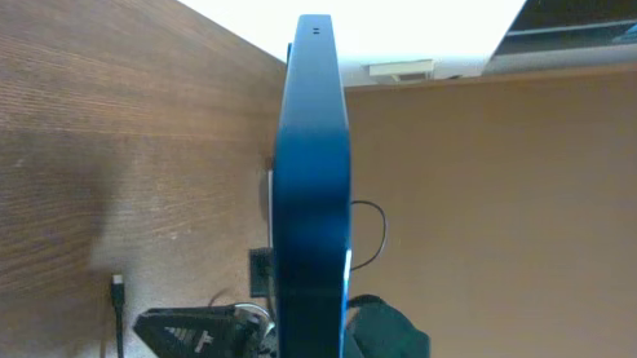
Comparing point (419, 180) and point (178, 251), the more distant object is point (419, 180).
The z-distance from the camera to point (434, 10) is 546 mm.
The camera is separated from point (202, 88) by 507 mm.
The 3D distance between point (578, 295) and point (614, 65) comes to 500 mm.
The distance from the camera to point (512, 317) is 938 mm.
Point (578, 295) lies at roughly 901 mm from the camera.
Along the camera's viewing axis, point (614, 65) is 898 mm out.
